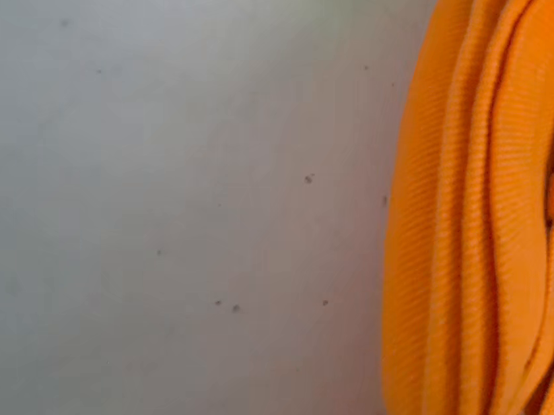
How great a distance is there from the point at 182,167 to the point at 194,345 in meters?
0.043

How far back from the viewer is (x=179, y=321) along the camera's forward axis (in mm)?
128

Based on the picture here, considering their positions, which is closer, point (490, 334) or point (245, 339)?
point (490, 334)

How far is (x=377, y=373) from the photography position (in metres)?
0.145

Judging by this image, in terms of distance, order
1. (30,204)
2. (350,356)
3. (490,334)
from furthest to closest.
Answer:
(350,356) > (30,204) > (490,334)

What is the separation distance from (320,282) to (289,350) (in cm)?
2.0

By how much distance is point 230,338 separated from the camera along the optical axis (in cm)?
13.2

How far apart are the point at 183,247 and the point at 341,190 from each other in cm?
4.4

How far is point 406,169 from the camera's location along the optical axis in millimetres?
79

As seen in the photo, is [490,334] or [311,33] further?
[311,33]

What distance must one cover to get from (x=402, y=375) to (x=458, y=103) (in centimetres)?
4.6

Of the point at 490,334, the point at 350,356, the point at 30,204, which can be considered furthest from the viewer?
the point at 350,356

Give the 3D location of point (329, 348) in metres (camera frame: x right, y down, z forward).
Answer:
(0.017, 0.040, 0.140)

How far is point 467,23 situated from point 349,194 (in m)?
0.067

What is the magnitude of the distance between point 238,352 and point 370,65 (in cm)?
8.6

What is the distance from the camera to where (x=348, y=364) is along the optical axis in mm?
143

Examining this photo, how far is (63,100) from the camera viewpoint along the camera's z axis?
0.383 ft

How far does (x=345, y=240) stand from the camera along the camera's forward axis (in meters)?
0.137

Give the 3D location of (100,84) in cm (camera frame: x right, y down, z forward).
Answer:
(-3.7, -2.7, 11.8)

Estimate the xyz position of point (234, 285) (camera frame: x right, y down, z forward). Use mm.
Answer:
(-9, 19, 131)

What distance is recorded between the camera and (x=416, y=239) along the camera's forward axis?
0.075 metres

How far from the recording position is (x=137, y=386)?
12.7 centimetres
